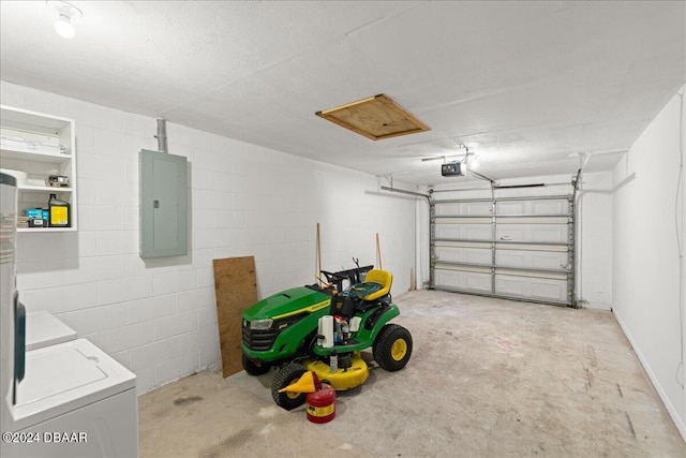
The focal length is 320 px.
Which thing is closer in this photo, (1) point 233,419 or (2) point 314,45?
(2) point 314,45

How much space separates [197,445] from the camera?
2.15 meters

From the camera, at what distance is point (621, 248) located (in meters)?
4.58

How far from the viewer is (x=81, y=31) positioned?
1.55 meters

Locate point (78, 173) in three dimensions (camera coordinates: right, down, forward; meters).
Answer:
(-2.00, -0.42, 2.42)

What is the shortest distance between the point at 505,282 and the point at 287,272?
4690 mm

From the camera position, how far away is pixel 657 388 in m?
2.79

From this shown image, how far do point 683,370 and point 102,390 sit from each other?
3479mm

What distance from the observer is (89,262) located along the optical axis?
2482mm

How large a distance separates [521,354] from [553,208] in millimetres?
3528

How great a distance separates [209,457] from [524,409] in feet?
7.78

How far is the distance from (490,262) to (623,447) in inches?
187

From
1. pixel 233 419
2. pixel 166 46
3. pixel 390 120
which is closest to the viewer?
pixel 166 46

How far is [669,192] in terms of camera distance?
2.52 metres

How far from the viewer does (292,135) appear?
3383mm

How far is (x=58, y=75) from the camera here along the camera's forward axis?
6.65ft

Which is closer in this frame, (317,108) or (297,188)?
(317,108)

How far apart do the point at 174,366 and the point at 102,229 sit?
141 cm

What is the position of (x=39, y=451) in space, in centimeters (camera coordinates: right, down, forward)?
(-99, 72, 104)

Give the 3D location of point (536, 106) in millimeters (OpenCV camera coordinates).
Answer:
(1554, -982, 2570)

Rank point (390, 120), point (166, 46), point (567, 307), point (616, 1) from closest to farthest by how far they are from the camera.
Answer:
point (616, 1) → point (166, 46) → point (390, 120) → point (567, 307)

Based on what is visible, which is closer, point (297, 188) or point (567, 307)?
point (297, 188)

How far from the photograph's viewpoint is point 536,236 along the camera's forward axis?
6.18 metres
